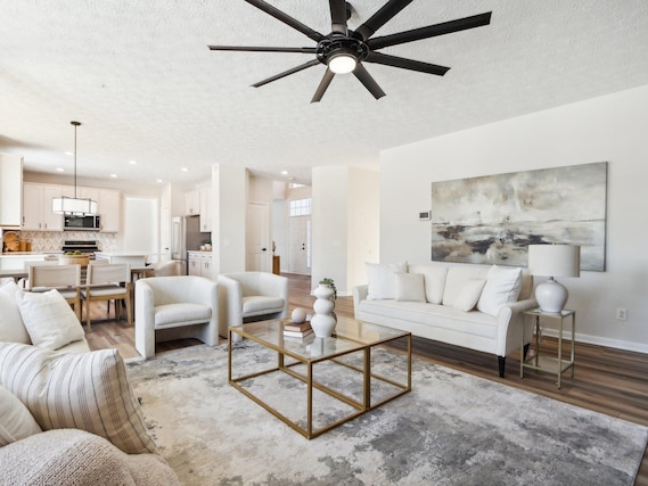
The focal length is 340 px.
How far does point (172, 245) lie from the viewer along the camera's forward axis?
28.8 feet

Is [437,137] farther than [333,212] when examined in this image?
No

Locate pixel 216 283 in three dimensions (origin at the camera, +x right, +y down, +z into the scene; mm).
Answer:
(-1181, 451, 3730)

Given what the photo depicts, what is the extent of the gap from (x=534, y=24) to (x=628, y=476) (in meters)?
2.82

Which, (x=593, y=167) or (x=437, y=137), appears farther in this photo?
(x=437, y=137)

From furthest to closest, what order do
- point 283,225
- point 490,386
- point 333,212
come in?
1. point 283,225
2. point 333,212
3. point 490,386

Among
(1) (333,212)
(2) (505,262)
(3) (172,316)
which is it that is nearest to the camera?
(3) (172,316)

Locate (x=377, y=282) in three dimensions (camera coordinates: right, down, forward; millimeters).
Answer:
(620, 466, 4046)

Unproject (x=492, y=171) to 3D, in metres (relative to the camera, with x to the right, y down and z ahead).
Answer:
(2.21, -0.94, 4.61)

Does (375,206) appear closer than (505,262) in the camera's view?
No

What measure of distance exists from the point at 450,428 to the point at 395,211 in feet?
12.9

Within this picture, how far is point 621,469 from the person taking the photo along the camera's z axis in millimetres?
1843

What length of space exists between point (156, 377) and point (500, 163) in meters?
4.60

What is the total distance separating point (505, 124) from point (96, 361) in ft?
16.3

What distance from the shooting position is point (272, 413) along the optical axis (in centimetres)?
229

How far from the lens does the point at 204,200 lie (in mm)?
7830

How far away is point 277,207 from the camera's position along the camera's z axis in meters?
12.2

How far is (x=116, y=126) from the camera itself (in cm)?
446

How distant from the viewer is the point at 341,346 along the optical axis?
7.92 feet

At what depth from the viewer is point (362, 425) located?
2.20m

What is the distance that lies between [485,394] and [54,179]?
370 inches

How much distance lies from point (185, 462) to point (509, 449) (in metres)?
1.79

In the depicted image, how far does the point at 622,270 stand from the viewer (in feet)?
12.2
